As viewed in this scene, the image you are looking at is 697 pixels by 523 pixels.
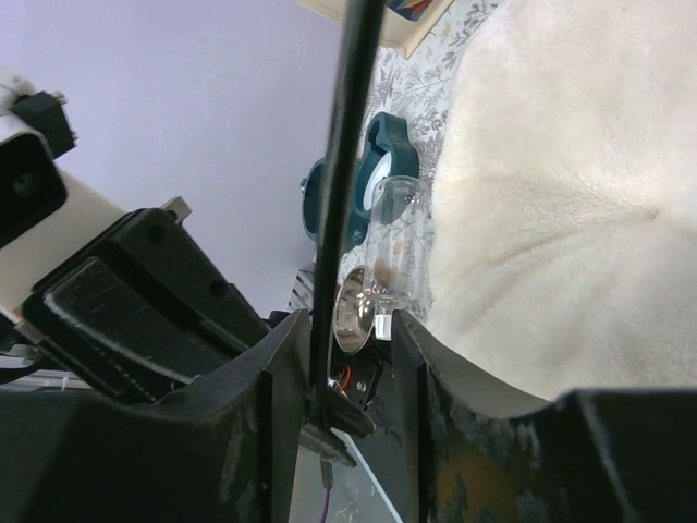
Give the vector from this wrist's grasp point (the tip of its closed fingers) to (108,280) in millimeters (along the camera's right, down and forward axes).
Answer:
(-87, -14, 4)

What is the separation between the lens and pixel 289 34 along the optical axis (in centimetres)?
75.1

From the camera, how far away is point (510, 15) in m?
0.28

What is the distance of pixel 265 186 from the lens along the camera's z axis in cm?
81.1

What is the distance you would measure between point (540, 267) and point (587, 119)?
8.4cm

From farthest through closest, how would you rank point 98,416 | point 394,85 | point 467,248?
point 394,85 > point 467,248 > point 98,416

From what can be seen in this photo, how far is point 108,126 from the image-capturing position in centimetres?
69.2

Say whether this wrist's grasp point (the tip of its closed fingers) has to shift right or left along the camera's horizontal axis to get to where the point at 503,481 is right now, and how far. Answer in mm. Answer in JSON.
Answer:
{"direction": "right", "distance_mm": 19}

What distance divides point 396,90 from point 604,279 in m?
0.54

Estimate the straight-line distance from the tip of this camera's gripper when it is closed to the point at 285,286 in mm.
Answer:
750

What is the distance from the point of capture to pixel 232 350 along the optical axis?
0.17m

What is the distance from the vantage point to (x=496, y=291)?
0.26 m

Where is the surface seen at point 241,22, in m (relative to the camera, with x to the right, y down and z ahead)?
(-0.190, -0.415, 0.719)

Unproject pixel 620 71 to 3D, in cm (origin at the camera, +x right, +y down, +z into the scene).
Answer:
(13.3, -9.7, 21.0)

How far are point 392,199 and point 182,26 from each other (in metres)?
0.47

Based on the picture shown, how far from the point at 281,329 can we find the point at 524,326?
15.7 centimetres

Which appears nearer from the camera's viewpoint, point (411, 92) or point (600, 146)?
point (600, 146)

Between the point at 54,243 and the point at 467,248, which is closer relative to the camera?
the point at 54,243

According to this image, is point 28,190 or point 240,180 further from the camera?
point 240,180

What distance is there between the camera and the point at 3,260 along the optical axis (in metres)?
0.15

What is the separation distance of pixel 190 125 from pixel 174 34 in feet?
0.47

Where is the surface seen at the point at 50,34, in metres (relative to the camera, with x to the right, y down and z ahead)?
(-0.452, -0.347, 0.631)

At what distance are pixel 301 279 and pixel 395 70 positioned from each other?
429 mm

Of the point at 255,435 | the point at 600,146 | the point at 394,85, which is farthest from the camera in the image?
the point at 394,85

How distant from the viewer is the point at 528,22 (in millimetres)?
252

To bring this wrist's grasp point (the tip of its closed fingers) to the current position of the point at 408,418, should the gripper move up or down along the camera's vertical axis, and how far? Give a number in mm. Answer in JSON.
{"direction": "down", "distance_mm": 18}

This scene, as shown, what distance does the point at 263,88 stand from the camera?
762 mm
